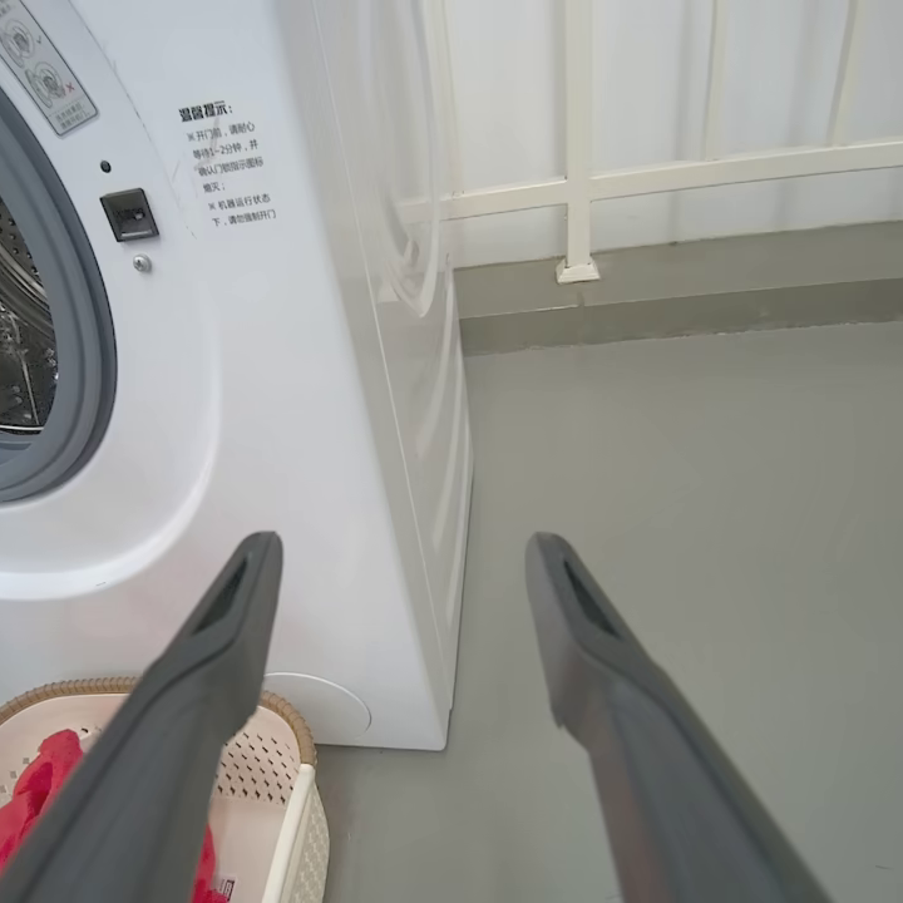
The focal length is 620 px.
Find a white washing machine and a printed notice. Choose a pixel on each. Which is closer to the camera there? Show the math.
White washing machine: pixel (108, 340), depth ≈ 34.3 cm
Printed notice: pixel (218, 129), depth ≈ 25.2 cm
Compare the depths: 25.2 < 34.3
Closer: printed notice
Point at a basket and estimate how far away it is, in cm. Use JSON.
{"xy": [286, 857], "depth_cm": 33.8}
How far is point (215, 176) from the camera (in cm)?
26.2
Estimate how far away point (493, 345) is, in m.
1.067
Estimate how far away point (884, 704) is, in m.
0.478
